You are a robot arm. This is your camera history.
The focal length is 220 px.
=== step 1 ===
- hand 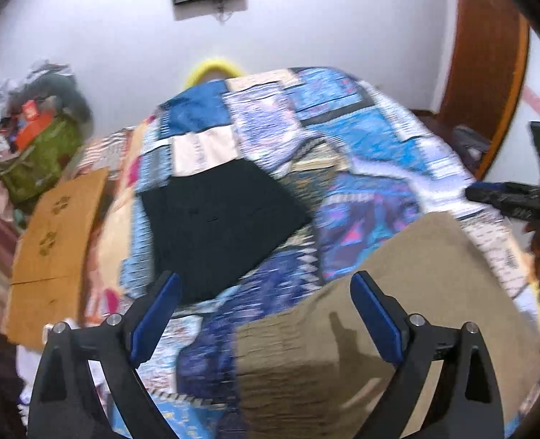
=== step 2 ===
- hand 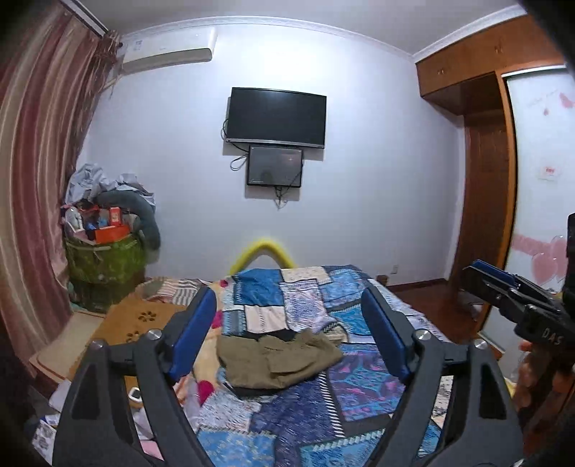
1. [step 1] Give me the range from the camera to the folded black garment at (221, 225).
0.350 metres
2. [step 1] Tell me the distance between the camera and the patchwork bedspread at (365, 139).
0.372 metres
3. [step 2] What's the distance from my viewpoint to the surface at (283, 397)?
0.405 metres
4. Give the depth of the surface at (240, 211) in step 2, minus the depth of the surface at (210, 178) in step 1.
1.203 metres
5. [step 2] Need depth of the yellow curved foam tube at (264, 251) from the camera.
1.718 metres
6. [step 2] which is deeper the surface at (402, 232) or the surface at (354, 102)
the surface at (402, 232)
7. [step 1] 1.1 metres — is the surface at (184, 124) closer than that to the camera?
yes
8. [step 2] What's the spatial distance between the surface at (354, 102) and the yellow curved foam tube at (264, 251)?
1.461 metres
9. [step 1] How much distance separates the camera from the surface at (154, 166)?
0.419 metres
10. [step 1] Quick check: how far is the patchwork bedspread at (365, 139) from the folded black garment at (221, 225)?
0.306 metres
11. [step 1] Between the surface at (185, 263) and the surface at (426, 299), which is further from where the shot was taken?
the surface at (185, 263)
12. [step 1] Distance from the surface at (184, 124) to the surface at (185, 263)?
0.369 metres
